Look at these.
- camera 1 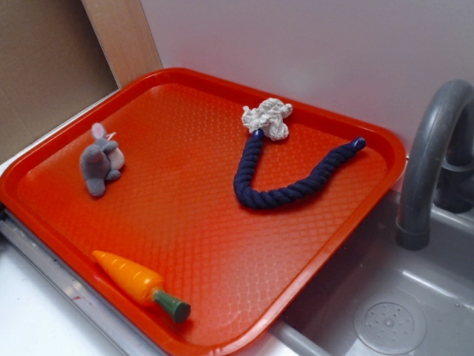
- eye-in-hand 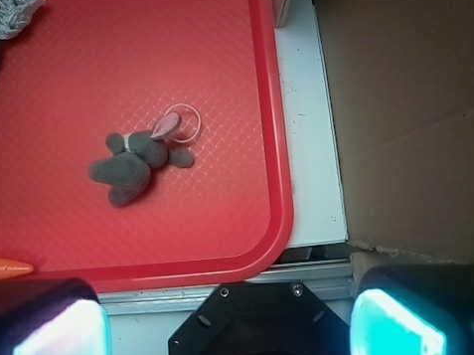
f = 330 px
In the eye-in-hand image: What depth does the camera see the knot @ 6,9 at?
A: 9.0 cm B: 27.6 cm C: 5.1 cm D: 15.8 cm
B
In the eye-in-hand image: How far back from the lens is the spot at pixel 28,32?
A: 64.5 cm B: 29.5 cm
B
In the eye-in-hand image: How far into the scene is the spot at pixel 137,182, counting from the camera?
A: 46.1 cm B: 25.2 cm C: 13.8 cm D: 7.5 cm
B
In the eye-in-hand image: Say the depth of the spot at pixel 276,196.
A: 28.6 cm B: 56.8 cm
A
